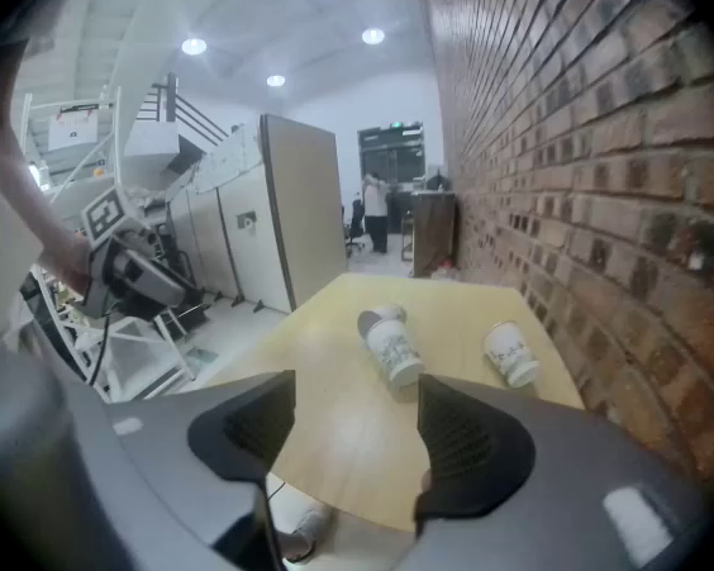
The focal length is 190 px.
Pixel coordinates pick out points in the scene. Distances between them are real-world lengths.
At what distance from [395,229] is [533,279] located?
5.178 meters

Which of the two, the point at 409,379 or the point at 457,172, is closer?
the point at 409,379

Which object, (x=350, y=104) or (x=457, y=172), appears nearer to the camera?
(x=457, y=172)

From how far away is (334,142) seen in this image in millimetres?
1799

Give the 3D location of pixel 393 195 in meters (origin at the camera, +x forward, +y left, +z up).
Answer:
(4.973, -1.010, 2.510)

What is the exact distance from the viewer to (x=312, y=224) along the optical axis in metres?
1.799

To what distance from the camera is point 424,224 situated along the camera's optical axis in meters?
1.791

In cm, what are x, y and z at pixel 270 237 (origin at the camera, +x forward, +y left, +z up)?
(155.0, 75.6, 41.7)

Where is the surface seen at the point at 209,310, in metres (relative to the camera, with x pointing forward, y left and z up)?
(2.010, 1.821, -0.324)

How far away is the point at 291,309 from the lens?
5.971ft

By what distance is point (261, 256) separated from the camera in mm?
1706

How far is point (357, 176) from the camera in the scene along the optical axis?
193.18 inches

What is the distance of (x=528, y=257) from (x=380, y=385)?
52.1cm

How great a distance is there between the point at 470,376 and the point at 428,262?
5.948ft

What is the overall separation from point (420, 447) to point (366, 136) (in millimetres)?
6066

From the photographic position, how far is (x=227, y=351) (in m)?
1.380

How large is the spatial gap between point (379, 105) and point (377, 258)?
4.319m

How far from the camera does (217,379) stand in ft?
0.879

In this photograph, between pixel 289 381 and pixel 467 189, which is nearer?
pixel 289 381

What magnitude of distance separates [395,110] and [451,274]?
5087mm

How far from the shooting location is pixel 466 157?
1269 millimetres

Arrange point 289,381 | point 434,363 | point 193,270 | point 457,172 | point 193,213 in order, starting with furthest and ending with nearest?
point 193,270, point 193,213, point 457,172, point 434,363, point 289,381

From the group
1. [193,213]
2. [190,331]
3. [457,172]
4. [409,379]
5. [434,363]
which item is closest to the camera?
[409,379]
